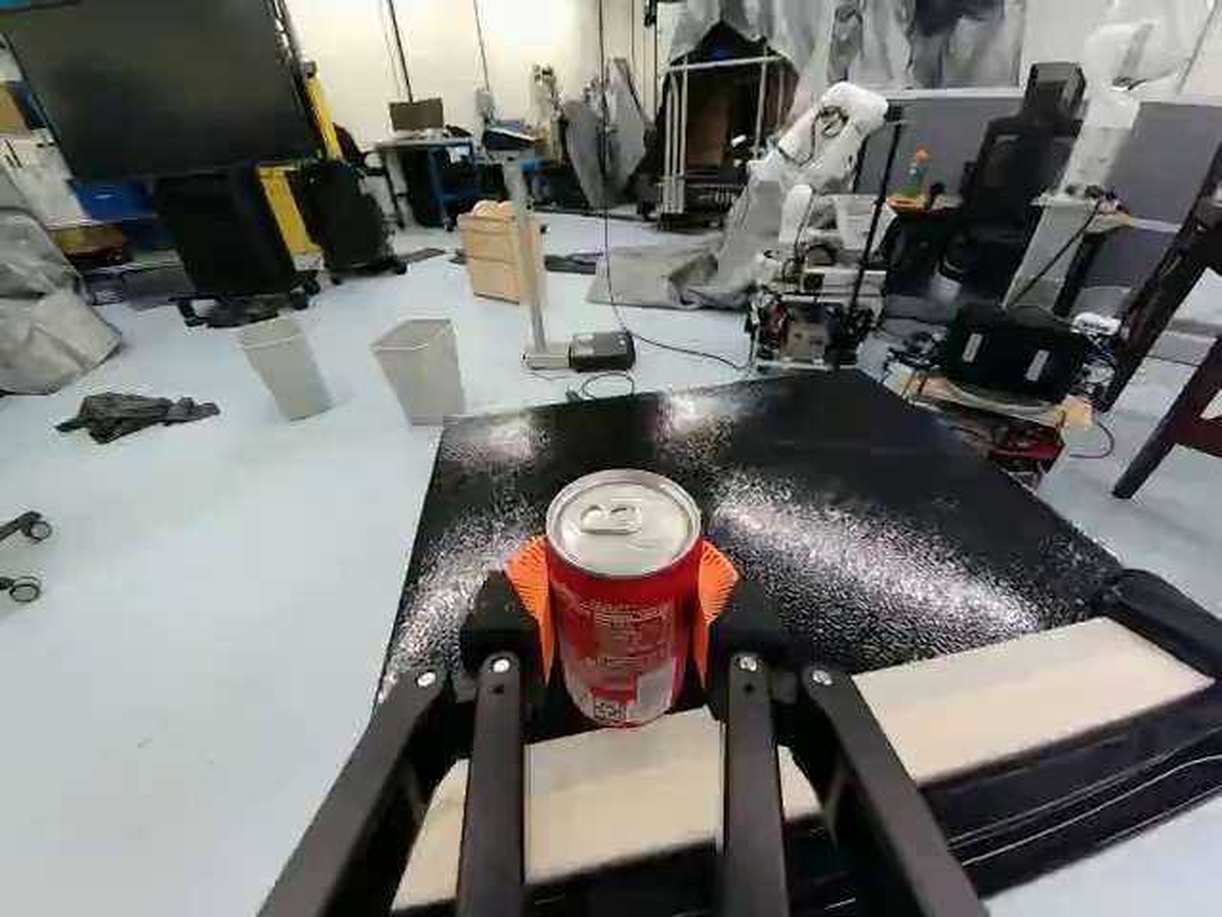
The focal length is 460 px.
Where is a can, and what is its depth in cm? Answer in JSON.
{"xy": [621, 526], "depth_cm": 16.2}
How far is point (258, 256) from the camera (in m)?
3.222
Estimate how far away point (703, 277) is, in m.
3.364
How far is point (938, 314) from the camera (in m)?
2.670
